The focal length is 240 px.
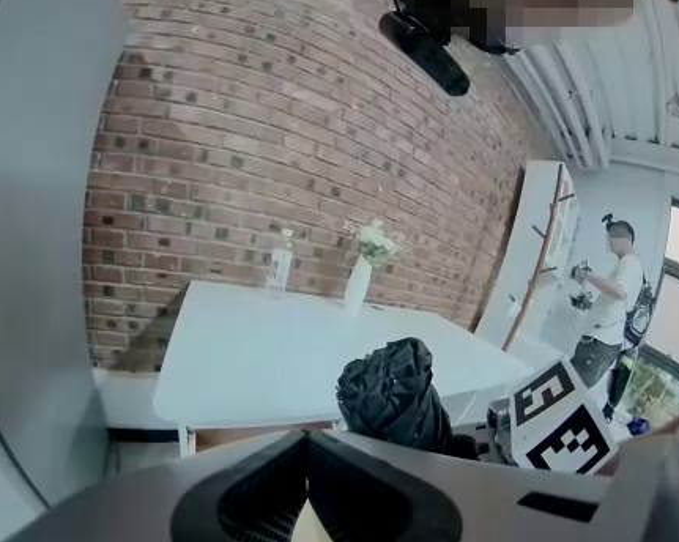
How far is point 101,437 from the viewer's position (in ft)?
1.570

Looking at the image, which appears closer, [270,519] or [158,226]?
[270,519]

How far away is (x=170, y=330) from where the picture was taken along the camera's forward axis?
687mm

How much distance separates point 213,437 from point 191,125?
32.68 inches

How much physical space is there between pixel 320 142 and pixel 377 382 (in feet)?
2.797

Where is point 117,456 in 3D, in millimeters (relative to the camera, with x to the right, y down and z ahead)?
(-859, 698, 508)

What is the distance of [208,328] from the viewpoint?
1.415 ft

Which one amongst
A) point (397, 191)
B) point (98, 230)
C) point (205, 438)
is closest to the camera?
point (205, 438)

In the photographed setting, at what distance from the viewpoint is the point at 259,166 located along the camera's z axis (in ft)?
2.410

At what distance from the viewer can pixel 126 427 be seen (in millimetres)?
592

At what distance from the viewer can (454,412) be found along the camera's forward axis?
2.120 feet

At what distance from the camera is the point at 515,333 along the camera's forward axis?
1158 millimetres

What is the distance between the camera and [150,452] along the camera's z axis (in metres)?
0.602

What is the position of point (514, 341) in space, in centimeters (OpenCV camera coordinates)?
(105.4, 37.2, 125.2)

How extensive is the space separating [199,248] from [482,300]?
1.807 meters

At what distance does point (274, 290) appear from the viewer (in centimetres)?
73.0

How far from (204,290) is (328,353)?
420 millimetres

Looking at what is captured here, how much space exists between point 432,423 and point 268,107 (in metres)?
0.899

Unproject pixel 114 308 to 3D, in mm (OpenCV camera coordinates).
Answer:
(-731, 92, 572)

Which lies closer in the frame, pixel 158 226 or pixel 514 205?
pixel 158 226

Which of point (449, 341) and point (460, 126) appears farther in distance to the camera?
point (460, 126)

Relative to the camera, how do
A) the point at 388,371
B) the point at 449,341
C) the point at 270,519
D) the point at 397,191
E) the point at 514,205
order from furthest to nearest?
the point at 514,205 → the point at 397,191 → the point at 449,341 → the point at 388,371 → the point at 270,519

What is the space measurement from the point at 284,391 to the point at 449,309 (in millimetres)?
1378
